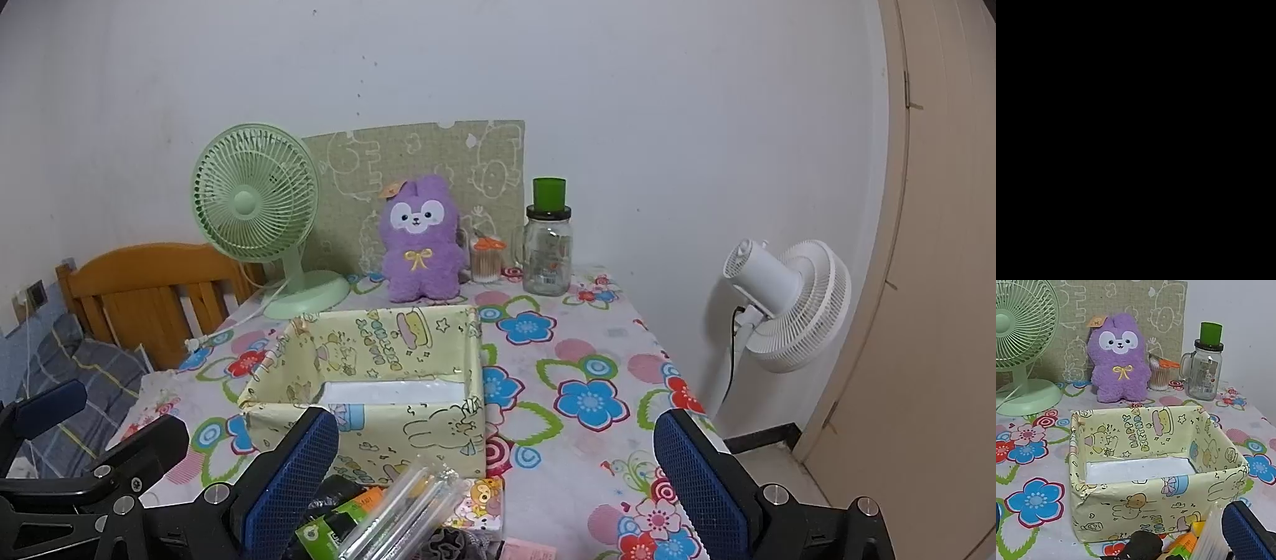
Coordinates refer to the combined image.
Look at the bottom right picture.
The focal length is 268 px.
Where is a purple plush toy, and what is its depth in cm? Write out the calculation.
Position in the image: (1117, 363)
Edge pixels: (1092, 362), (1146, 354)
Apparent size = sqrt((1146 - 1092)**2 + (362 - 354)**2) = 55 px
Actual size ~ 13.0 cm
Distance = focal length * actual size / apparent size = 268 * 13.0 / 55 = 63.3 cm
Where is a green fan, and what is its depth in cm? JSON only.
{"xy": [1004, 335], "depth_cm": 43.3}
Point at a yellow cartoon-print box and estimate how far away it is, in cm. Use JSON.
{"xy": [1150, 461], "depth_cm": 41.8}
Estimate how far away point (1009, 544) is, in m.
0.287
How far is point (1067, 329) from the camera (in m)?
0.659
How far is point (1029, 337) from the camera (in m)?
0.457
